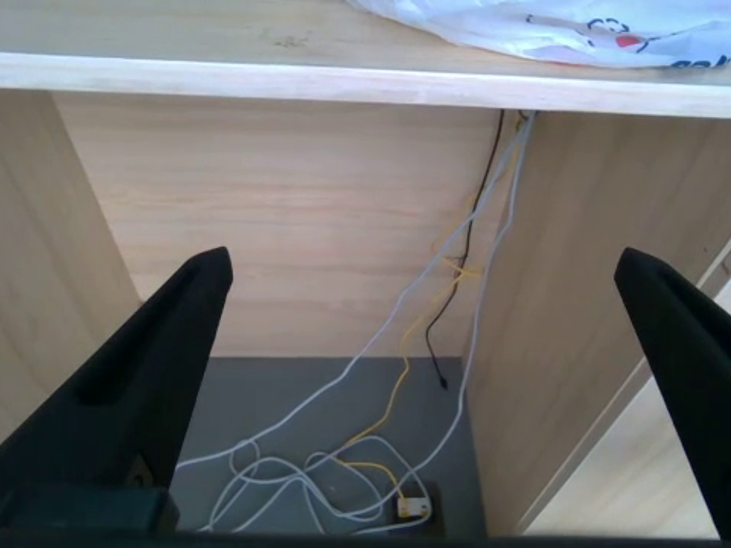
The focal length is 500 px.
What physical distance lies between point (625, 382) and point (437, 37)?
399 millimetres

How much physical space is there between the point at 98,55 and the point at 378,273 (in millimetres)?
785

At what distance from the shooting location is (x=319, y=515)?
99.1 centimetres

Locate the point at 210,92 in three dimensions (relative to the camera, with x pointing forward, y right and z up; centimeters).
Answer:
(26.2, -7.9, 9.2)

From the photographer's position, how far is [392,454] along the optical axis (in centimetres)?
106.2

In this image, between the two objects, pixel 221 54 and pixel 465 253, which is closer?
pixel 221 54

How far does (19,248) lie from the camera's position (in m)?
0.704

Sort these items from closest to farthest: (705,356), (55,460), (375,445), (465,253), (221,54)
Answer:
1. (55,460)
2. (705,356)
3. (221,54)
4. (465,253)
5. (375,445)

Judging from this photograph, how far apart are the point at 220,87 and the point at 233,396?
0.978 metres

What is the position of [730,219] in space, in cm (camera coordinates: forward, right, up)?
(37.2, 28.0, 4.1)

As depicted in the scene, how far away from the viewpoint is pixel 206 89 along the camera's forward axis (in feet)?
0.857

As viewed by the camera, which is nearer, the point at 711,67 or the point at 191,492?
the point at 711,67

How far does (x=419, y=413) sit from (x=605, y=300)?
2.162ft

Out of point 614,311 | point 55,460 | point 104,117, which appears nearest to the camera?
point 55,460

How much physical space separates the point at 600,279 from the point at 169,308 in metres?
0.544

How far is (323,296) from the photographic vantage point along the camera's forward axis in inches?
41.96

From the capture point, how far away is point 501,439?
893mm

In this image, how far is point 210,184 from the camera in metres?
0.871

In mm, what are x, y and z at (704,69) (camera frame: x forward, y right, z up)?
(286, 198, 120)

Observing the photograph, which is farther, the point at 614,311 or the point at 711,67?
the point at 614,311

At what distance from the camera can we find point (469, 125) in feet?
2.575

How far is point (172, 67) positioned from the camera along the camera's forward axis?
25.5 cm

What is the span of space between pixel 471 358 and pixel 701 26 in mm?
884
